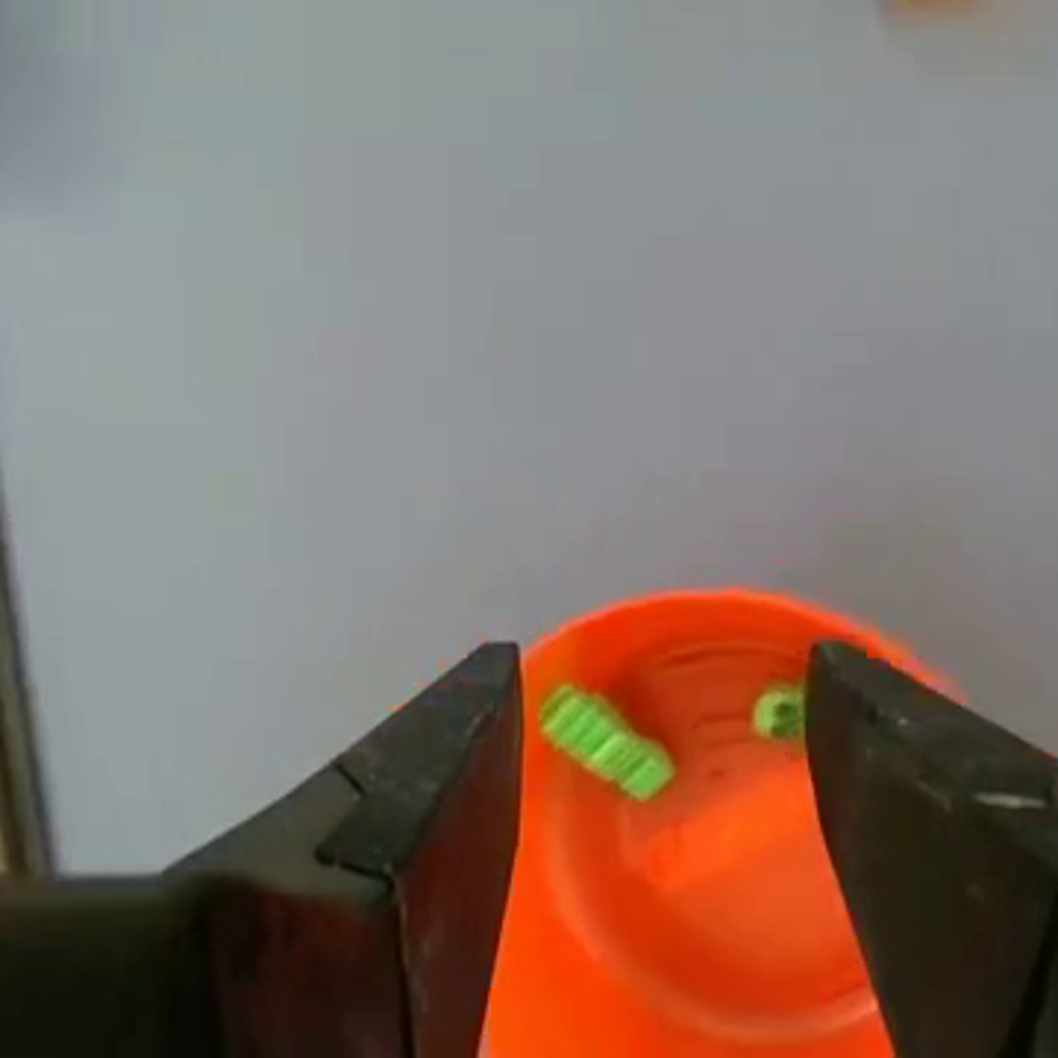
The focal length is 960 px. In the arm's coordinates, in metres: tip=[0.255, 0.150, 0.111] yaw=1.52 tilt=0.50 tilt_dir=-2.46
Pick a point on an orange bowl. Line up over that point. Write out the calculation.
Orange bowl: pixel (680, 950)
Where the gripper would land: (774, 625)
Gap right in the picture: about -0.027 m
Gap up in the picture: about -0.081 m
Picture right, in the arm's axes = (cos(yaw), sin(yaw)) = (cos(1.52), sin(1.52)) = (0.051, 0.999)
Picture up, in the arm's axes = (-sin(yaw), cos(yaw)) = (-0.999, 0.051)
Move = gap right * picture right + gap up * picture up = -0.027 * (0.051, 0.999) + (-0.081) * (-0.999, 0.051) = (0.080, -0.031) m
New position = tip + move = (0.255, 0.150) + (0.080, -0.031) = (0.335, 0.119) m
Length of the move = sqrt(0.080^2 + (-0.031)^2) = 0.086 m
Lined up to begin with (within 0.02 m)? 0.086 >= 0.02, so no
